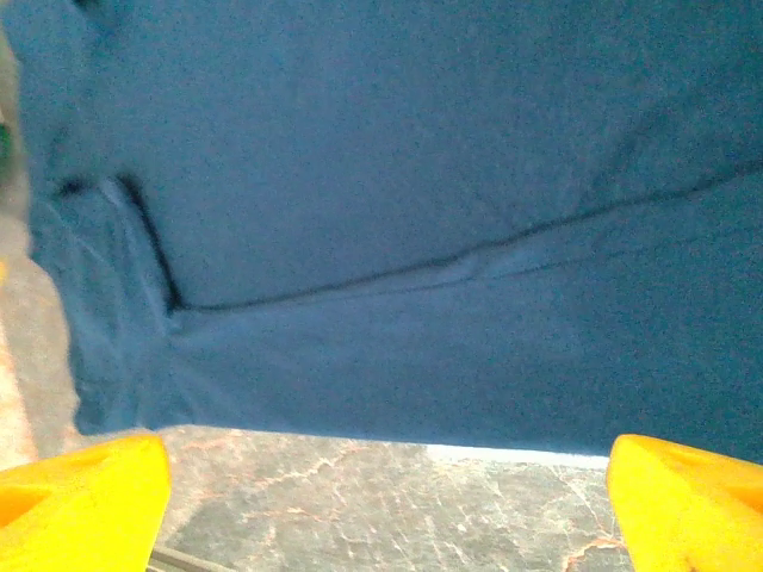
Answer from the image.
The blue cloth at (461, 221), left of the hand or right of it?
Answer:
right
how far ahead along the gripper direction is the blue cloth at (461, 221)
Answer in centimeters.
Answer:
13.8
